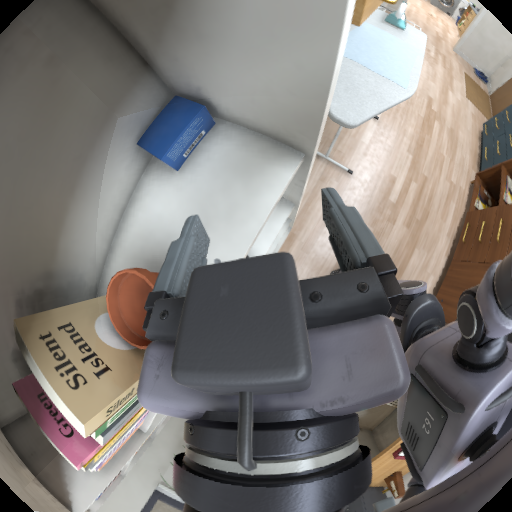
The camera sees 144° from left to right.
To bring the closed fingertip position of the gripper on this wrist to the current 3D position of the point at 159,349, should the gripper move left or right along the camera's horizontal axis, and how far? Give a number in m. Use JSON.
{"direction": "left", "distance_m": 0.040}

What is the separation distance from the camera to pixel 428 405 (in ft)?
0.66

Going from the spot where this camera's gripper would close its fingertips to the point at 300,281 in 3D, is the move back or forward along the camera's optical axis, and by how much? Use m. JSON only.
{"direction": "back", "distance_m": 0.081}

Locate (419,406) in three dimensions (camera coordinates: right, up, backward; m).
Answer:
(0.323, -0.297, -0.229)

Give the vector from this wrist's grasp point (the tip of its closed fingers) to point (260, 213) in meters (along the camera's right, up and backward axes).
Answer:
(0.002, 0.025, -0.115)

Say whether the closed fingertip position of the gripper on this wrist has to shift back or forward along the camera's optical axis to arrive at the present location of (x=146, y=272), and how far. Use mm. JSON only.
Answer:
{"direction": "forward", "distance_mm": 55}

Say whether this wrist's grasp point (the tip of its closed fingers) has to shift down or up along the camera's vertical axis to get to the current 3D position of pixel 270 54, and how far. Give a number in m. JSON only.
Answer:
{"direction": "up", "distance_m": 0.127}

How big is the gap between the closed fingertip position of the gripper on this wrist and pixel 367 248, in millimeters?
88

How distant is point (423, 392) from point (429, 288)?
1454 mm

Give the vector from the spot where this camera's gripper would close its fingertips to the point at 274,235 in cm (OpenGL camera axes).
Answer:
(5.2, 3.0, -45.6)

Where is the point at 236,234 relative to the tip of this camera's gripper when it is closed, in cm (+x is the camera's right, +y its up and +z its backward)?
(-3.1, -0.2, -12.1)

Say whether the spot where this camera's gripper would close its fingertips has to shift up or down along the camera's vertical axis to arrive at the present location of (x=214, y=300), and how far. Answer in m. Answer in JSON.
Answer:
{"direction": "down", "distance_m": 0.043}

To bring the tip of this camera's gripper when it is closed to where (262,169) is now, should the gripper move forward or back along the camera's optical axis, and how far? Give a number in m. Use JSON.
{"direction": "forward", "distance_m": 0.112}

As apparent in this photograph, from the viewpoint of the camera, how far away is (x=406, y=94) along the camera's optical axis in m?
0.41

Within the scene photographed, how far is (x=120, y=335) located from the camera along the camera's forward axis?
0.683ft

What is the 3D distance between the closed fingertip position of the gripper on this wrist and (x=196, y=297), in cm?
11.4

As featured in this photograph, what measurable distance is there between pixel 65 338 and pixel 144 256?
0.18m

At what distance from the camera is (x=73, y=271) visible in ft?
0.80

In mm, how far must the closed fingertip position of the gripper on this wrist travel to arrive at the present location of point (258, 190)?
128

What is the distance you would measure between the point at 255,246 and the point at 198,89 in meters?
0.47
